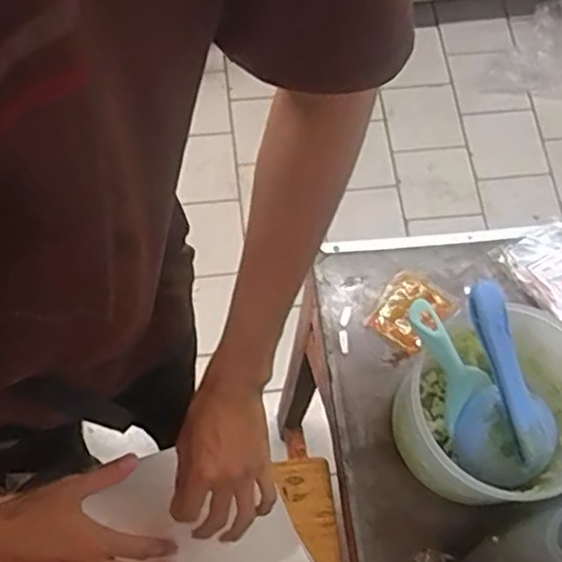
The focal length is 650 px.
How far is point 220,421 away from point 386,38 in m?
0.342

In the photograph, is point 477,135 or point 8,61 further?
point 477,135

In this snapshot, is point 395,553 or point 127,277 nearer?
point 127,277

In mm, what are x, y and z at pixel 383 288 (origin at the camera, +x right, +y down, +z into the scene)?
(112, 10, 708)

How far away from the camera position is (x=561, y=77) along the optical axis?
1.788 meters

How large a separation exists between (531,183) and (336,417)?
124.9 centimetres

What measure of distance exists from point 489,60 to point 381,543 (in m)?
1.598

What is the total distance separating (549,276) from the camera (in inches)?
28.19

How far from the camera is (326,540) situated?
0.644 meters

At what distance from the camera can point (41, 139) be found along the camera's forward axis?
28.0 cm

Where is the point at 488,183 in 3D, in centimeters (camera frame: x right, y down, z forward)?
(52.5, -24.1, 167.5)

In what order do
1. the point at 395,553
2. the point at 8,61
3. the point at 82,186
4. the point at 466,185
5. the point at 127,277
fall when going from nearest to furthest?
the point at 8,61, the point at 82,186, the point at 127,277, the point at 395,553, the point at 466,185

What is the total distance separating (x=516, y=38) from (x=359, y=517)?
1.653 meters

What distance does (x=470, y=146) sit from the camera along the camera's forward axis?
5.707 ft

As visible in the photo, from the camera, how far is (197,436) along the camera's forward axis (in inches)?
21.66

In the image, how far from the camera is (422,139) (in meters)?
1.729

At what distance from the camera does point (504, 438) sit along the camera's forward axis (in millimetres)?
558

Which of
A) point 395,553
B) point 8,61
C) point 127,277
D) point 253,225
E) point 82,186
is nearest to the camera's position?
point 8,61

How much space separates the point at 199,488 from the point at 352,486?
158mm

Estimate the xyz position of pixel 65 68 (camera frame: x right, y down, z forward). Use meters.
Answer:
(-0.080, -0.078, 0.250)

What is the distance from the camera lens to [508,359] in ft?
1.816

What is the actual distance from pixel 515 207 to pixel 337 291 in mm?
1105

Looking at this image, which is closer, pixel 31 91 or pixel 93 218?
pixel 31 91
